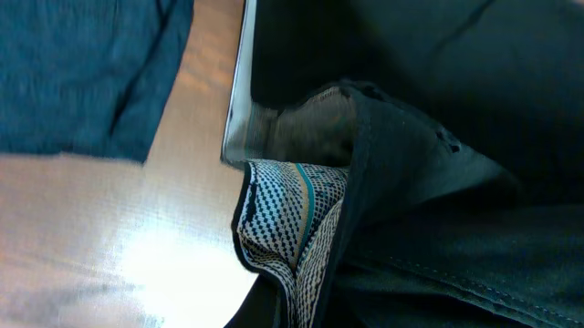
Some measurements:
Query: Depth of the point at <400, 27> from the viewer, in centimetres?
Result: approx. 29.4cm
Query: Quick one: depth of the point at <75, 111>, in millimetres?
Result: approx. 212mm
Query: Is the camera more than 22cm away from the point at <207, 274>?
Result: yes
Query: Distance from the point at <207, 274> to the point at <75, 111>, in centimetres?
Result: approx. 17.2cm
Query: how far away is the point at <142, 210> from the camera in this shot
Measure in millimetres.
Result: approx. 256mm
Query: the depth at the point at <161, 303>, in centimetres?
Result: approx. 26.6cm
